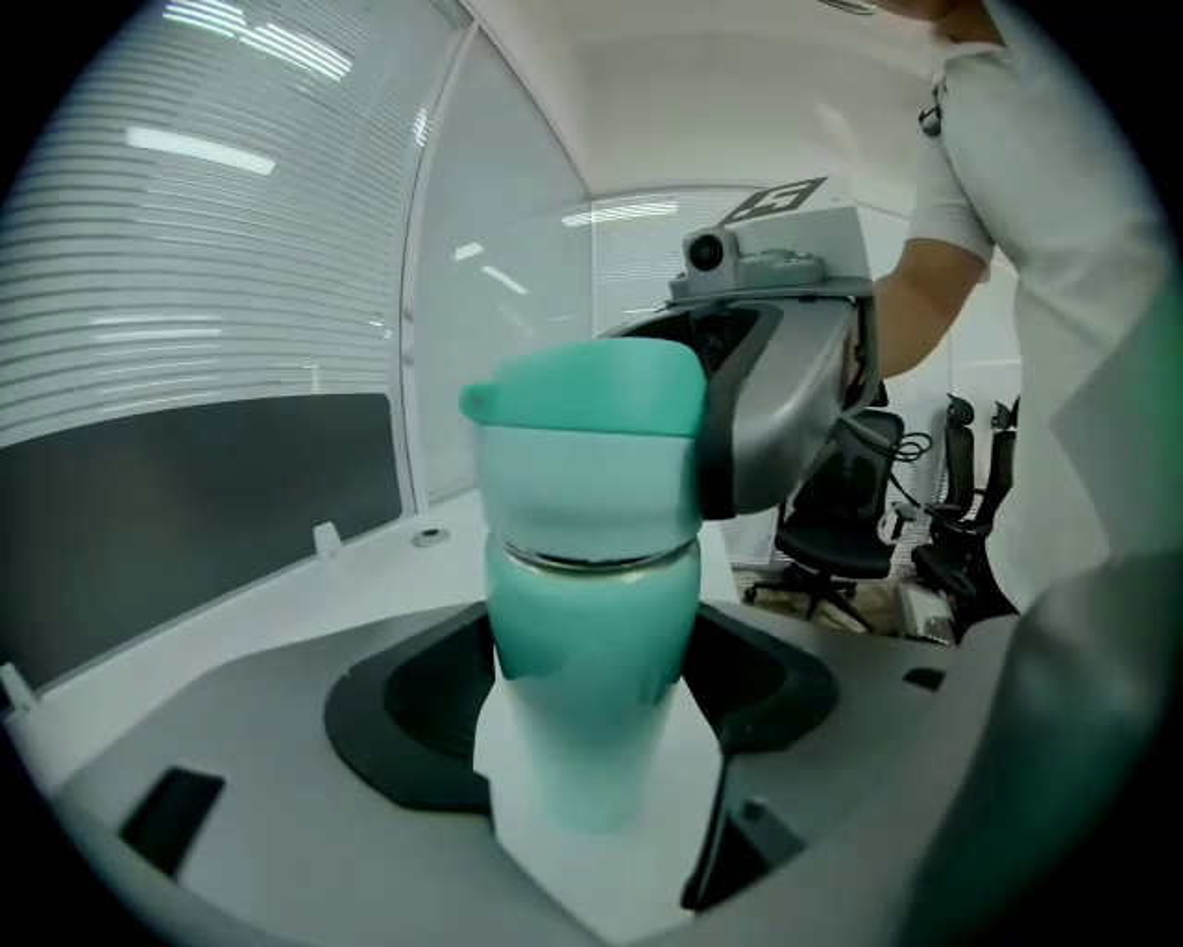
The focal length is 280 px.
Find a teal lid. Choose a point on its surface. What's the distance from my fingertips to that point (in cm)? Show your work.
Where the fingertips would meet: pixel (609, 598), depth ~ 11.0 cm
Teal lid: pixel (610, 385), depth ~ 4.8 cm
Forward = object depth - fingertip depth = 4.8 - 11.0 = -6.2 cm
Right of the fingertips ~ -0.4 cm
Down from the fingertips ~ -6.8 cm
Total distance = sqrt(forward**2 + right**2 + down**2) = sqrt((-6.2)**2 + (-0.4)**2 + (-6.8)**2) = 9.2 cm
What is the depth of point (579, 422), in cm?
5.0
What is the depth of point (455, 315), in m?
0.600
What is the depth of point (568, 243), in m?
1.153
